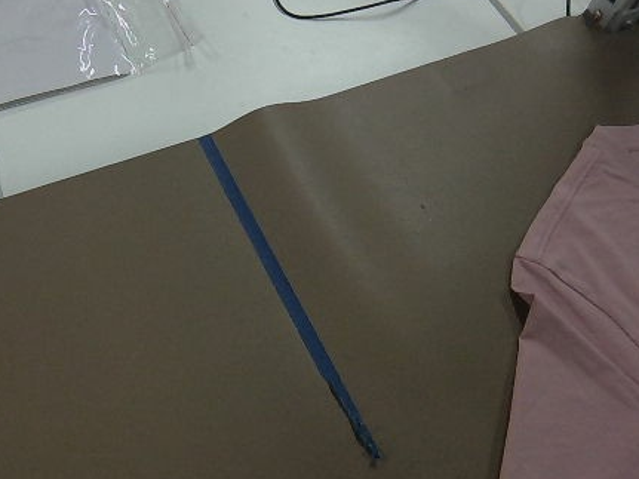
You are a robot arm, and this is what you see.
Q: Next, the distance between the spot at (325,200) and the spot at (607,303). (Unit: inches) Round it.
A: 8
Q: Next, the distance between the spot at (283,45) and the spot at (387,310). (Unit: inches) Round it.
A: 14
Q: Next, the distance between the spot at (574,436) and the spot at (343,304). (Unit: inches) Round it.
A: 6
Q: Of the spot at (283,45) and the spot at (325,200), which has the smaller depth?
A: spot at (325,200)
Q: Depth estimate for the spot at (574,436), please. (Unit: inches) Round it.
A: 17
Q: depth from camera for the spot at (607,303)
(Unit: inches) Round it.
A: 19
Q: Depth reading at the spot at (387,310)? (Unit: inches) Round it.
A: 18
